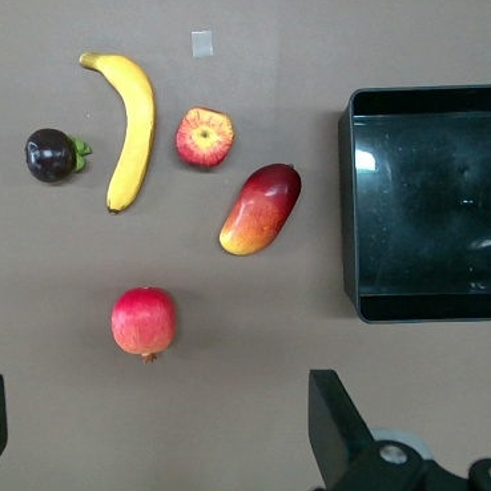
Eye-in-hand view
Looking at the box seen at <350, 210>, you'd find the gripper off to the left in this shot.
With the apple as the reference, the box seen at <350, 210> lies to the right in the picture.
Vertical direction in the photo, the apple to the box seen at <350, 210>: down.
